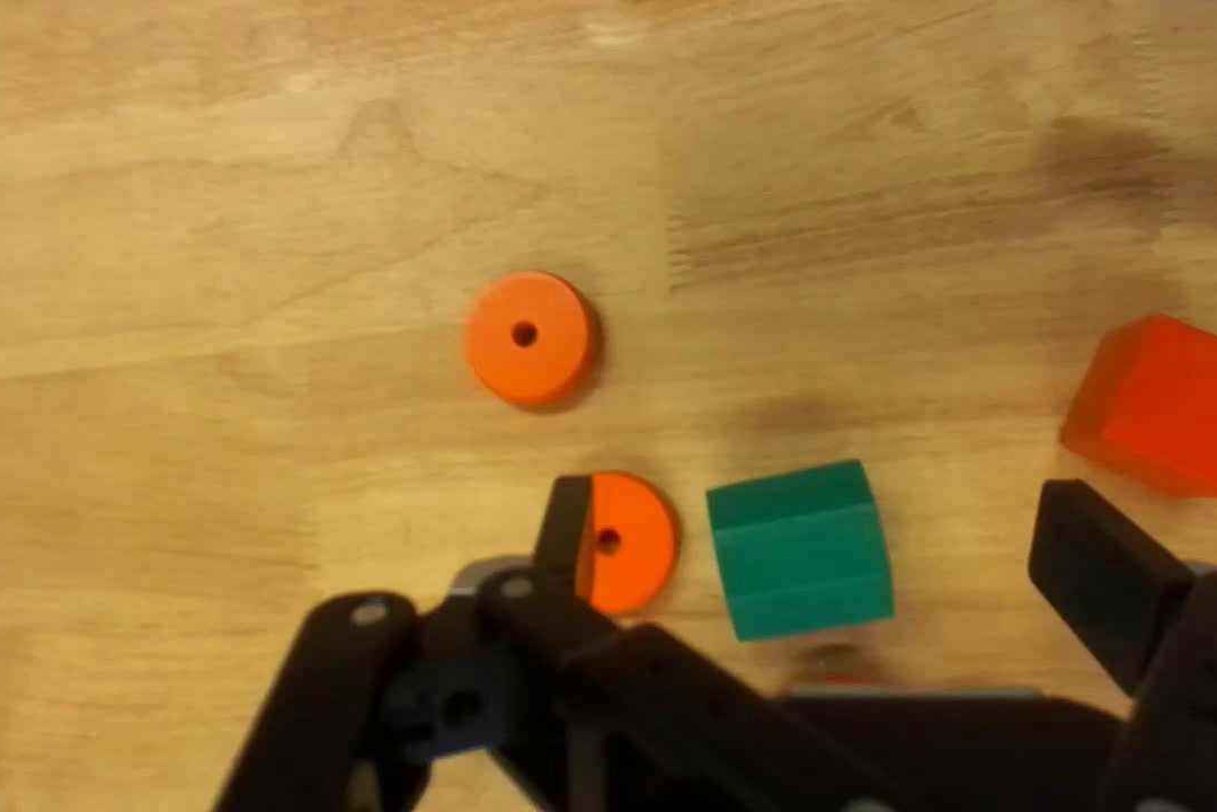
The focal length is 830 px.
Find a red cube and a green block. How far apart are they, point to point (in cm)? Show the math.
Red cube: at (1183, 406), depth ≈ 18.6 cm
Green block: at (801, 553), depth ≈ 18.6 cm
Difference across the image ≈ 9.2 cm
Depth difference = 18.6 − 18.6 = 0.0 cm
Distance = √(difference across the image² + depth difference²) = √(9.2² + 0.0²) = 9.2 cm
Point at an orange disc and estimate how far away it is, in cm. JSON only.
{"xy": [639, 540], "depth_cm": 21.5}
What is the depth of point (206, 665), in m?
0.24
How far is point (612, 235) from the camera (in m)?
0.24
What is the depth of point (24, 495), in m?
0.25
